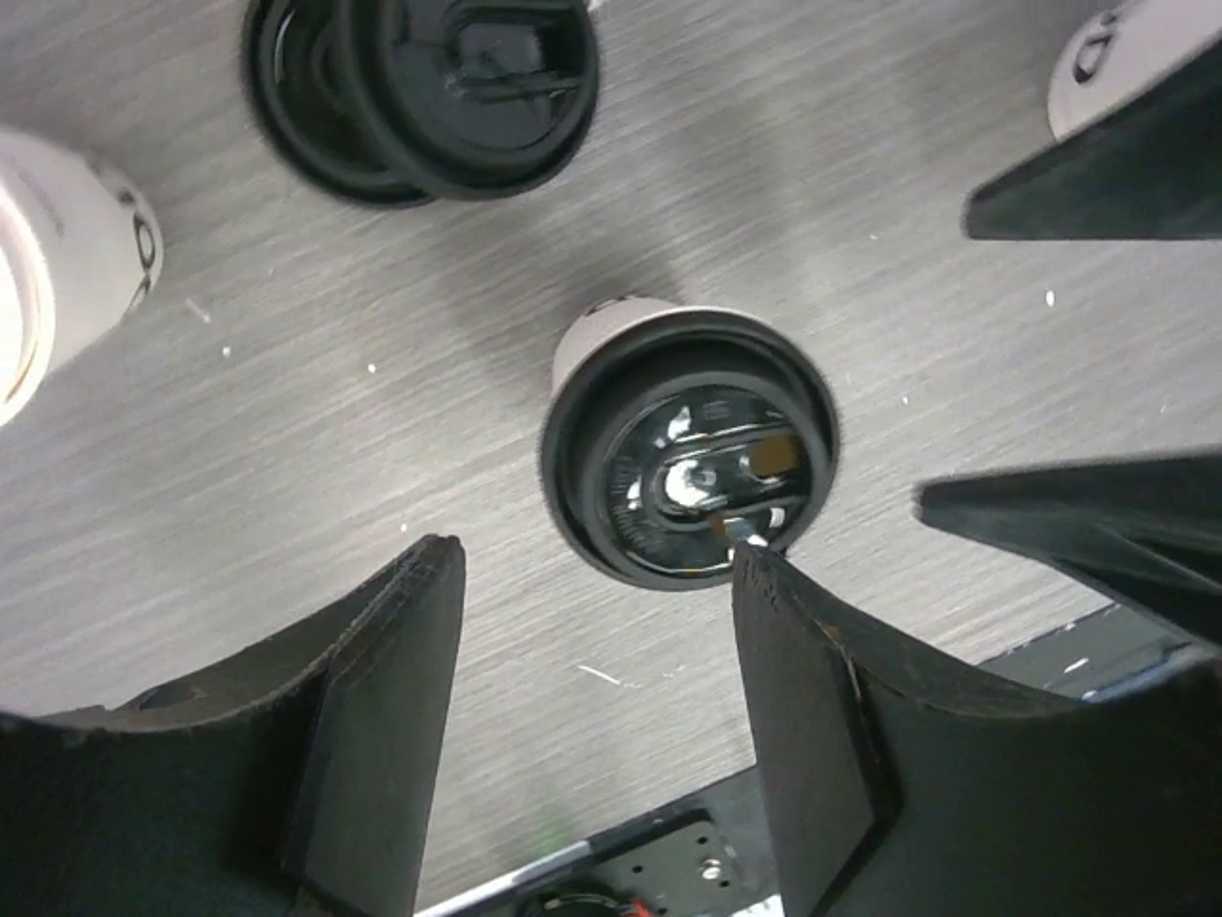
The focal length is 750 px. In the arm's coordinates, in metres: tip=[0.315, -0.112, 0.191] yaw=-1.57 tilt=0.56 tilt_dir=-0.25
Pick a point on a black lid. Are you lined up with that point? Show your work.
Black lid: pixel (472, 94)
Where the gripper would land: (562, 455)
Offset right in the picture: about -0.019 m
Offset up in the picture: about 0.098 m
Picture right, in the arm's axes = (cos(yaw), sin(yaw)) = (cos(-1.57), sin(-1.57)) = (0.001, -1.000)
Picture up, in the arm's axes = (-sin(yaw), cos(yaw)) = (1.000, 0.001)
Move = offset right * picture right + offset up * picture up = -0.019 * (0.001, -1.000) + 0.098 * (1.000, 0.001) = (0.098, 0.019) m
Target = tip + move = (0.315, -0.112) + (0.098, 0.019) = (0.413, -0.093) m
Distance to move = sqrt(0.098^2 + 0.019^2) = 0.100 m
Lined up (within 0.02 m)? 0.100 >= 0.02, so no
